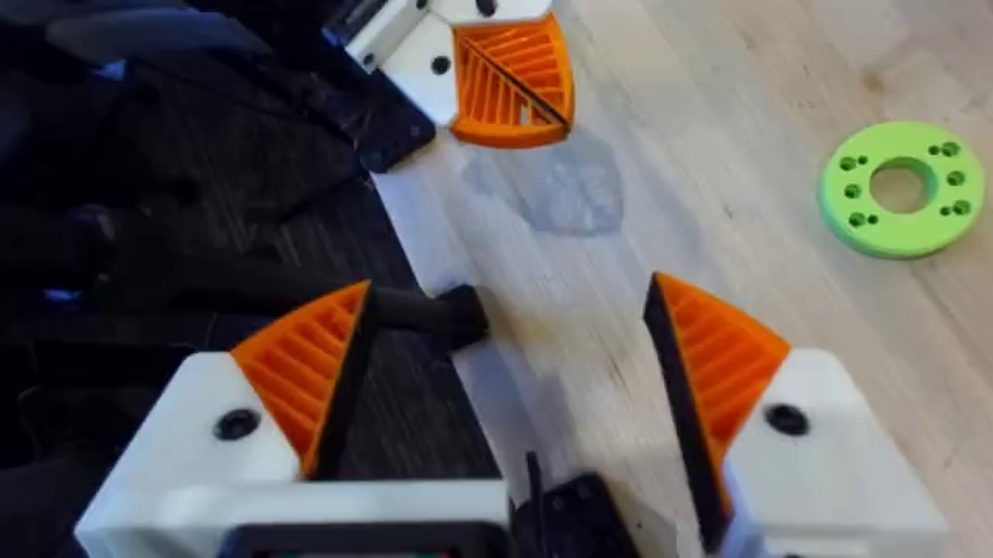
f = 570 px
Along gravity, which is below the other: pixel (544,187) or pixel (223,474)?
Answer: Pixel (544,187).
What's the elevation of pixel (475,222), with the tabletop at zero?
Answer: 0.000 m.
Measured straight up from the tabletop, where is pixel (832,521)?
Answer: 0.332 m.
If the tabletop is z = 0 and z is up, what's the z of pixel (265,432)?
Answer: 0.346 m.
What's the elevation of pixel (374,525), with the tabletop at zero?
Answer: 0.353 m.
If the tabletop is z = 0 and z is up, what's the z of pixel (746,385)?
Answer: 0.305 m.
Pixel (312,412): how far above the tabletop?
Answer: 0.334 m.
